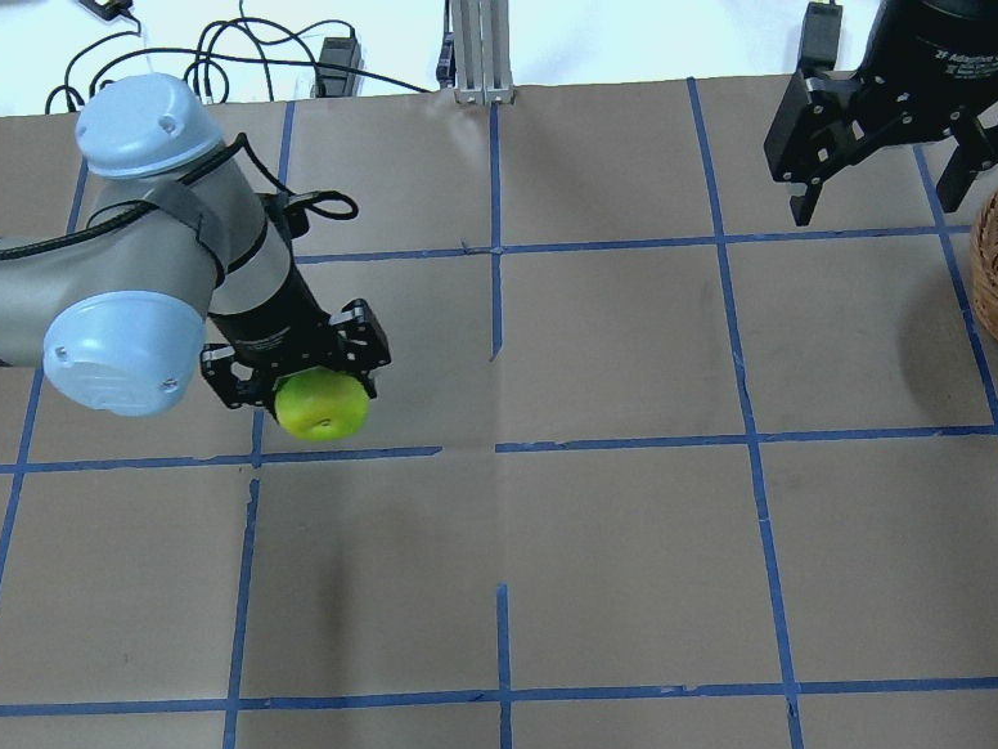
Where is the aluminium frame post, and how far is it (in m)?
(481, 27), 0.967 m
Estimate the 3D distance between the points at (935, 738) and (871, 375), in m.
0.349
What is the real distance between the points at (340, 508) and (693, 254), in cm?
46.3
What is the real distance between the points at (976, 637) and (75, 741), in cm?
79.5
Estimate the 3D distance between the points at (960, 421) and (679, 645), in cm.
35.8
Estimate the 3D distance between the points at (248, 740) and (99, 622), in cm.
18.6
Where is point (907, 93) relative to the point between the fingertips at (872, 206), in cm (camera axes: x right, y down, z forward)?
-3.3, -2.4, -11.6
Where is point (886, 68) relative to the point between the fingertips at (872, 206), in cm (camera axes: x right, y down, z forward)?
-4.4, -3.6, -11.7
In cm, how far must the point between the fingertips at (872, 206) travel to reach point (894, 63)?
13.5
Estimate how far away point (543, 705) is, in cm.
77.9
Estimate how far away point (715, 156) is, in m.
1.016
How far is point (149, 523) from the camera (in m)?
0.871
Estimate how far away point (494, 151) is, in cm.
103.7
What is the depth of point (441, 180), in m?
1.029
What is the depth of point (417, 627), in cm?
81.5
